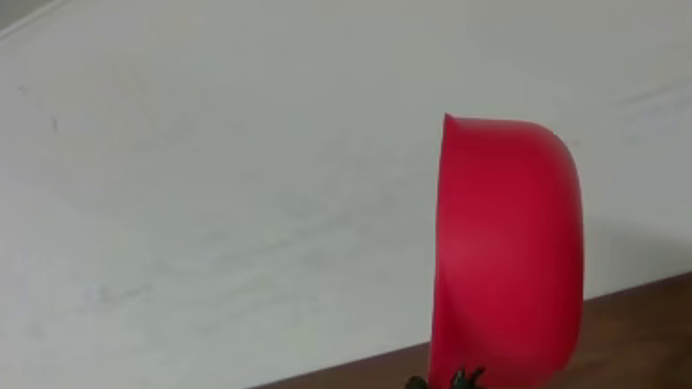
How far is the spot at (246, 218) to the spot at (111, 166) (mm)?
About 105 millimeters, straight-line.
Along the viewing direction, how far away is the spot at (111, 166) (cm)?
47.8 centimeters, roughly.
